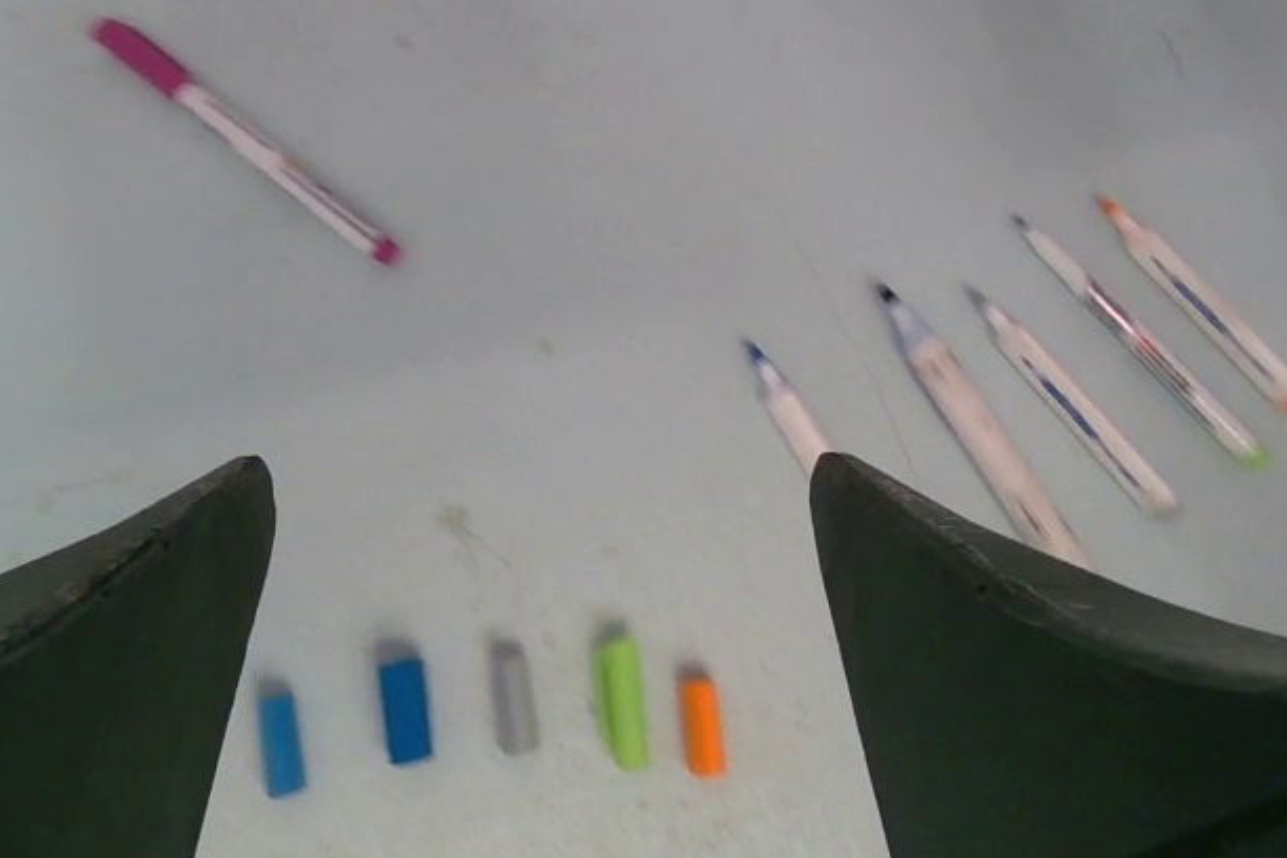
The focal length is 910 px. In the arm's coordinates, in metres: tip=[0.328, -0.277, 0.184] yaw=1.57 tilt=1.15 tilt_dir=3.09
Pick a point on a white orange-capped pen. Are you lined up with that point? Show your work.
White orange-capped pen: at (1197, 299)
Going straight down, the gripper lands at: (487, 550)
Offset right in the picture ≈ 0.289 m
Offset up in the picture ≈ 0.103 m
Picture right, in the arm's axes = (cos(yaw), sin(yaw)) = (cos(1.57), sin(1.57)) = (0.001, 1.000)
Picture up, in the arm's axes = (-sin(yaw), cos(yaw)) = (-1.000, 0.001)
Move = offset right × picture right + offset up × picture up = 0.289 × (0.001, 1.000) + 0.103 × (-1.000, 0.001) = (-0.103, 0.289) m
Goal = tip + move = (0.328, -0.277) + (-0.103, 0.289) = (0.225, 0.012) m
Length of the move = √((-0.103)² + 0.289²) = 0.307 m
Lined up (within 0.02 m)? 0.307 ≥ 0.02, so no
